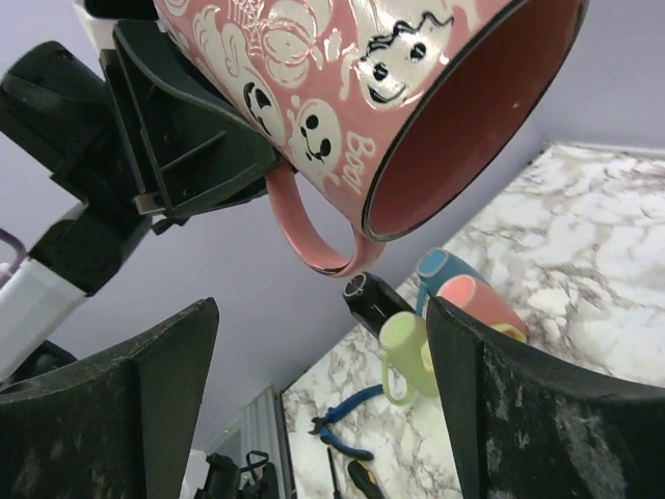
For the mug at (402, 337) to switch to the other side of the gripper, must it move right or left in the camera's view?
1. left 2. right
1
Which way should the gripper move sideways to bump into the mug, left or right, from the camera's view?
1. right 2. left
1
